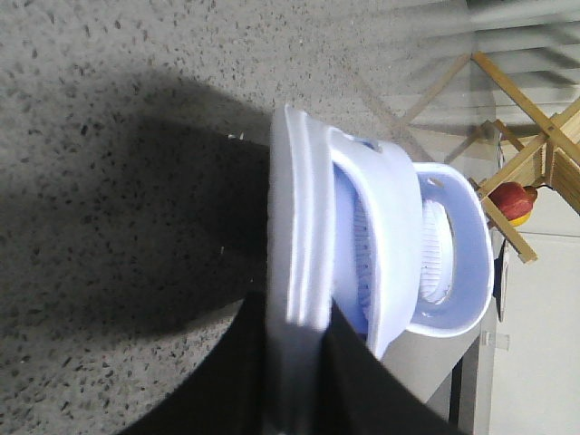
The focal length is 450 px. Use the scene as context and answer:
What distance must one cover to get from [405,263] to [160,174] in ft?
0.313

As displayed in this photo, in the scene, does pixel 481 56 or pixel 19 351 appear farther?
pixel 481 56

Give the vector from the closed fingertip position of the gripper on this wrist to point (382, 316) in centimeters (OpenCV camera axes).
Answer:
(3.0, 0.4, 2.6)

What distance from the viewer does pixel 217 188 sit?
0.200 meters

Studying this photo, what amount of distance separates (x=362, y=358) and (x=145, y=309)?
0.109m

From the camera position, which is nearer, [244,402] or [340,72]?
[244,402]

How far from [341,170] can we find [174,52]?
0.080m

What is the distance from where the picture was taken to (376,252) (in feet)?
0.455

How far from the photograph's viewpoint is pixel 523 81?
3.528 feet

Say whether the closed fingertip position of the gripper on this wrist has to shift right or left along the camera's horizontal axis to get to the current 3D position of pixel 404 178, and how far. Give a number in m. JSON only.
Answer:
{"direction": "right", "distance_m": 0.044}

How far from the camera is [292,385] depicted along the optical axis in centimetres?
8.9

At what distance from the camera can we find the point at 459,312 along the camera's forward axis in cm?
22.7

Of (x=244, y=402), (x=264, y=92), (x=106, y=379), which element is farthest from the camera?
(x=264, y=92)

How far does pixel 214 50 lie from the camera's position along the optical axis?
0.193 m

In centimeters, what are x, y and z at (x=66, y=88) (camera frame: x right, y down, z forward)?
(-6.8, -3.4, 13.6)

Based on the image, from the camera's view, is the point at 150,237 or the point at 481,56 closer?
the point at 150,237

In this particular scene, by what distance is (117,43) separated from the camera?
151 millimetres

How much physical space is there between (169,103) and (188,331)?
94 millimetres

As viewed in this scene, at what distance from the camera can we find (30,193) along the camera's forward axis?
0.128m

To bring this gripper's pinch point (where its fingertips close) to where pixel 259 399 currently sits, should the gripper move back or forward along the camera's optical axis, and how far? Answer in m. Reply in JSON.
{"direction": "back", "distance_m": 0.030}

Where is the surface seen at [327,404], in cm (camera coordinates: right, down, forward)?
(0.7, 3.8, 8.2)

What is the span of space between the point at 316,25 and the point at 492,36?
0.764m

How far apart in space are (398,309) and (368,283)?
0.053 ft

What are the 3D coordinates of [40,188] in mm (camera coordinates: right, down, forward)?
(-73, -3, 131)

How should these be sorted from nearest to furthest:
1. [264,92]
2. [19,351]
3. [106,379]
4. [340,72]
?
[19,351] < [106,379] < [264,92] < [340,72]

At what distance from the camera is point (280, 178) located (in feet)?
0.341

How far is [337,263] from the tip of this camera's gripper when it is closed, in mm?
51
